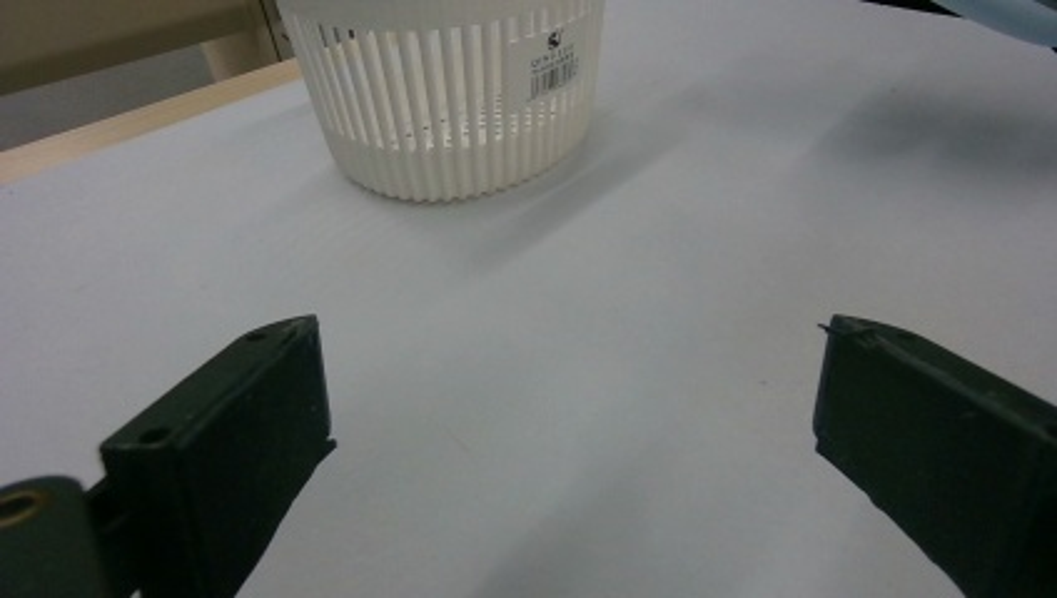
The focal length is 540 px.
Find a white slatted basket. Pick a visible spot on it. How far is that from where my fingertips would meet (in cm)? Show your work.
Where the fingertips would meet: pixel (577, 330), depth ≈ 11.2 cm
White slatted basket: pixel (449, 80), depth ≈ 21.8 cm
Forward = object depth - fingertip depth = 21.8 - 11.2 = 10.6 cm
Right of the fingertips ≈ -4.1 cm
Down from the fingertips ≈ -9.4 cm
Distance = sqrt(forward^2 + right^2 + down^2) = sqrt(10.6^2 + (-4.1)^2 + (-9.4)^2) = 14.7 cm
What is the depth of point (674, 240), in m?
0.242
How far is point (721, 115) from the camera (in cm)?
33.1
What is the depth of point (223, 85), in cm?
43.2
